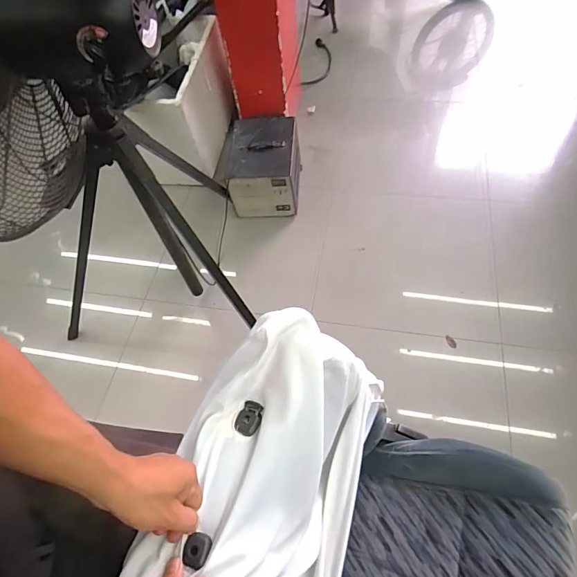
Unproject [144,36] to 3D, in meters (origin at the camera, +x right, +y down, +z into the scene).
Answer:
(-0.209, -0.366, 0.581)

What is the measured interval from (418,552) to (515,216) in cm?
127.5

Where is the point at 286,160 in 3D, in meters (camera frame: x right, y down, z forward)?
(-0.009, -0.453, 1.423)

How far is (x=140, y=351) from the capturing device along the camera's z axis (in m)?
1.35

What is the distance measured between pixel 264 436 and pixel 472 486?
2.204 ft

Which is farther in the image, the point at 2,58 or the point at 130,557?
the point at 2,58

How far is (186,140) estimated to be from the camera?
57.00 inches

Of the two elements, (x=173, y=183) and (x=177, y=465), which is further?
(x=173, y=183)

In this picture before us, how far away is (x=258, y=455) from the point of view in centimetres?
49.0

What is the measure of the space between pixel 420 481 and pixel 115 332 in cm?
105.7

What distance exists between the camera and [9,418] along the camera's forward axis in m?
0.32

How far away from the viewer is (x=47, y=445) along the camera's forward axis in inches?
13.47

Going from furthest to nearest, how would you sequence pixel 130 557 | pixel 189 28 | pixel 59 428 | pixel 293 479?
pixel 189 28 > pixel 293 479 > pixel 130 557 > pixel 59 428

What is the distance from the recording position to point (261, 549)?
469mm

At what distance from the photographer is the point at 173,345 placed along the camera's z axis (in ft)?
4.34

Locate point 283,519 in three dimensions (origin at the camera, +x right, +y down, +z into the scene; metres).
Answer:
(-0.007, 0.294, 0.510)

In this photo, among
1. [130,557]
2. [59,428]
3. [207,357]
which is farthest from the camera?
[207,357]

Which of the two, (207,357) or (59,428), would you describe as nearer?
(59,428)

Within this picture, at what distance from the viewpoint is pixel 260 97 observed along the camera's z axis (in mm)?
1719

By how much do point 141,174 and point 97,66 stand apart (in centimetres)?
28.4

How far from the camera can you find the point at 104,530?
42.0 cm

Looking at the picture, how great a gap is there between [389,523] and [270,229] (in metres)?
1.07

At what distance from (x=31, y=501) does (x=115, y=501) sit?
0.07 m
